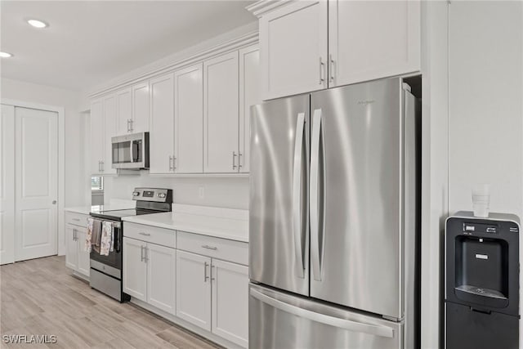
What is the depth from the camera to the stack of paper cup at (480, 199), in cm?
170.8
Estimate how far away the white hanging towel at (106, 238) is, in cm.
342.0
